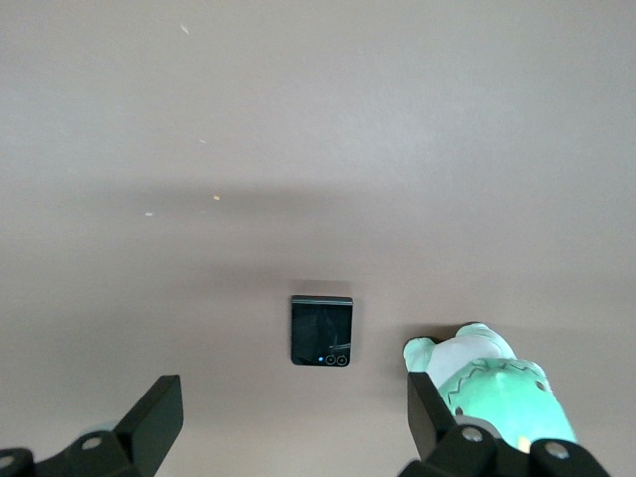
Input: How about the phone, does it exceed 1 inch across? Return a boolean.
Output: true
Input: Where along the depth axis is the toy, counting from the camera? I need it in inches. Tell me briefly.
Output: The toy lies at roughly 11.6 inches from the camera.
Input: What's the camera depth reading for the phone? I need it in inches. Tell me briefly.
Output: The phone has a depth from the camera of 17.6 inches.
